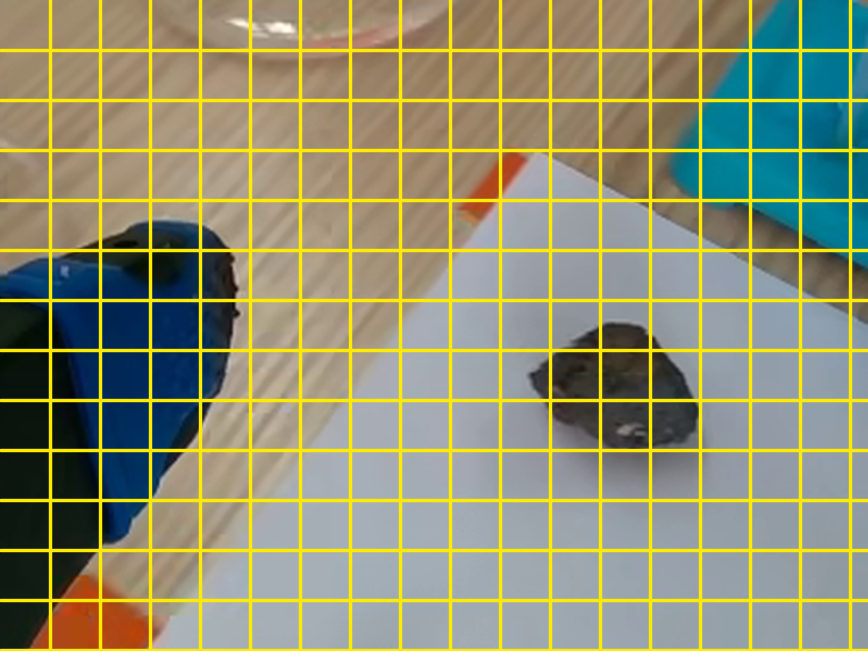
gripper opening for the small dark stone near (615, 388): 2.1 centimetres
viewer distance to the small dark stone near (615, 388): 16.5 centimetres
